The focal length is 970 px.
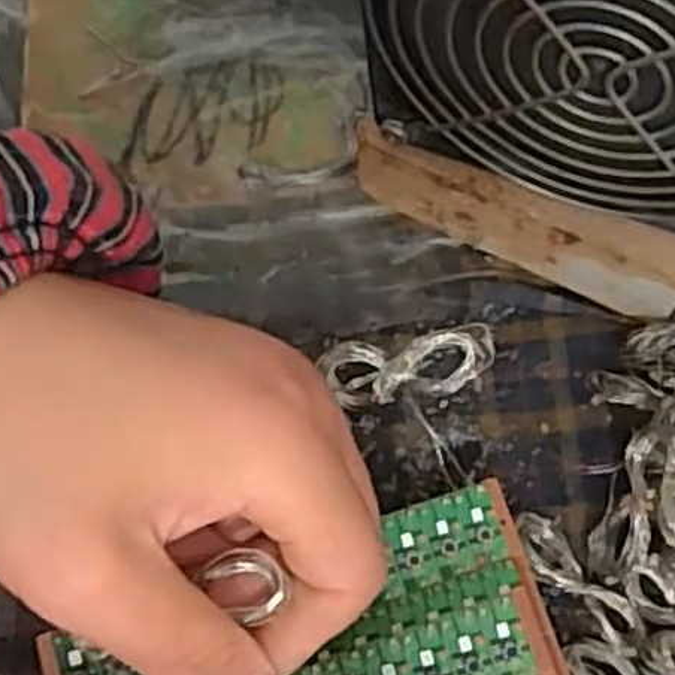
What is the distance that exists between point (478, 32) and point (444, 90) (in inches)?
1.10

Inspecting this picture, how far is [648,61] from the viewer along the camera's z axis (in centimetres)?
20.5

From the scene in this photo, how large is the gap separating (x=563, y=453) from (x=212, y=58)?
0.601 ft

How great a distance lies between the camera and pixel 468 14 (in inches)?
8.61

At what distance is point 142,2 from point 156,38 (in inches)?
0.66

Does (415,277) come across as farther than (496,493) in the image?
Yes

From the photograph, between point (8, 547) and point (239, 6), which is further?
point (239, 6)

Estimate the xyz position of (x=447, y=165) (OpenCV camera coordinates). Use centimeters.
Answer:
(3.3, -5.0, 28.2)

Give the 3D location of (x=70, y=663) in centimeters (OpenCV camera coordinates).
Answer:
(-6.7, 8.4, 25.7)

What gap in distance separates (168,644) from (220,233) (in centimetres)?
15.2

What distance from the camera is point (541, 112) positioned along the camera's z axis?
23.8cm

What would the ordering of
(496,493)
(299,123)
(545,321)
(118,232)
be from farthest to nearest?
(299,123) > (545,321) > (496,493) > (118,232)

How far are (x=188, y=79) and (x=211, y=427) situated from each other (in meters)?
0.183

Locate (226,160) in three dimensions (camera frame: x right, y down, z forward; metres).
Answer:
(-0.036, -0.060, 0.337)

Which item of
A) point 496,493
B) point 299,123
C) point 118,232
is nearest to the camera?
point 118,232

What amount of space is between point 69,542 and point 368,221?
0.161m

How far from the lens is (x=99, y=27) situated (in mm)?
357

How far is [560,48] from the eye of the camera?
215 mm

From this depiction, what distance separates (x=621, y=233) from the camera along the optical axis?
10.56 inches

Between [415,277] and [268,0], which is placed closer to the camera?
[415,277]

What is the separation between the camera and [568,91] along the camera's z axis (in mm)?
226

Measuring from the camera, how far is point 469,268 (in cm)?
30.9

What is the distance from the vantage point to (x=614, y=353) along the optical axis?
297 millimetres
